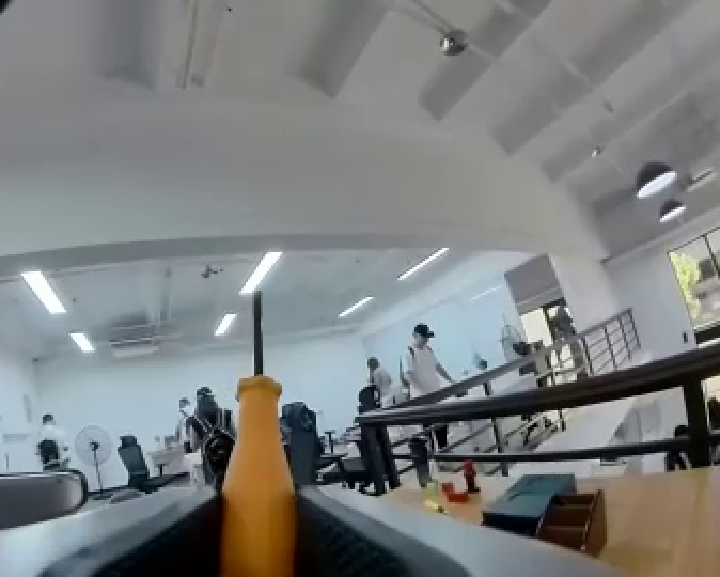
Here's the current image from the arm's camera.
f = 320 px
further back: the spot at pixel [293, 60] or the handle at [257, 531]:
spot at pixel [293, 60]
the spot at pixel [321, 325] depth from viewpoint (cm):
593
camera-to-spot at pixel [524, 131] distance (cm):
419
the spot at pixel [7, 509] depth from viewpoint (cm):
8
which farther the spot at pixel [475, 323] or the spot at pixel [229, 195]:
spot at pixel [475, 323]
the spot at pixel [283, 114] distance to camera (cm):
239
